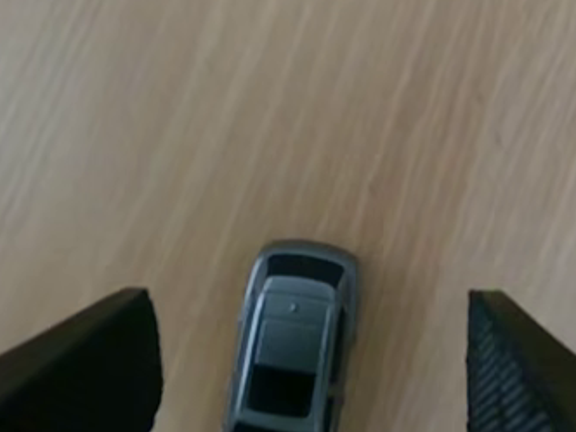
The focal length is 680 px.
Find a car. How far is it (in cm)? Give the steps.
Pixel: (297, 325)
Edge pixels: (231, 385), (342, 403)
Apparent size = √((342 − 231)² + (403 − 385)²) = 112 px
Physical size ≈ 2.5 cm
Depth = focal length × physical size ÷ apparent size = 680 × 2.5 ÷ 112 = 15.2 cm
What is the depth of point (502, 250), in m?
0.174
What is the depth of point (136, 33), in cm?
17.7
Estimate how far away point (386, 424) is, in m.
0.165
